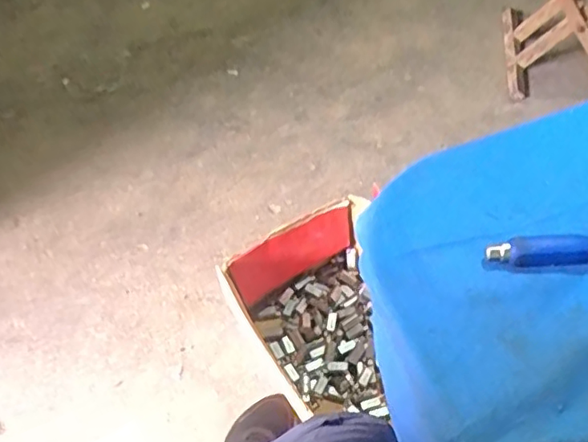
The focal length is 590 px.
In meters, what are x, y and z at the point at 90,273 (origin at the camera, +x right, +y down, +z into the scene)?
(-0.388, 0.106, 1.221)

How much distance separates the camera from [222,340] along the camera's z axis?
3.561 ft

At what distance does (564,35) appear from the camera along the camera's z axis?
4.392 feet

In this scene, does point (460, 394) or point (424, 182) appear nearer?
point (460, 394)

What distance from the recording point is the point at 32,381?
1055 millimetres

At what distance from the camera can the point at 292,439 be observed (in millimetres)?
581

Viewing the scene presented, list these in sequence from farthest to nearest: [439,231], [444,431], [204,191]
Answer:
[204,191] > [439,231] > [444,431]

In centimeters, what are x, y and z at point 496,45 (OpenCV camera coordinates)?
(51.5, -44.3, 147.6)

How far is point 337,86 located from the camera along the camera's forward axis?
57.03 inches

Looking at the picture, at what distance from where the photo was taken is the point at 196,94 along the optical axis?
4.882ft

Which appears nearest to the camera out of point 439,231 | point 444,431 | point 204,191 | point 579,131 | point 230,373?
point 444,431

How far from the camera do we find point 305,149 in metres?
1.348

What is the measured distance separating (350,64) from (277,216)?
47.4 cm

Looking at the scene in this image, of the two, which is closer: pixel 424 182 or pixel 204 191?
pixel 424 182

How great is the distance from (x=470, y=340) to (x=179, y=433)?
2.509ft

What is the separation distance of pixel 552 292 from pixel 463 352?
0.078 meters

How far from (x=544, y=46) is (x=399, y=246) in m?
1.163

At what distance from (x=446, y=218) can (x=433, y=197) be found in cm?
2.1

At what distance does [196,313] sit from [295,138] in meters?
0.467

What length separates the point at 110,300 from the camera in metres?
1.168

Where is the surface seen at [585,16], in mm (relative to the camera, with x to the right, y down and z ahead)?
(657, -461, 1292)

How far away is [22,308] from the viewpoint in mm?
1171

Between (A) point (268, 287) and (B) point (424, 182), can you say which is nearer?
(B) point (424, 182)
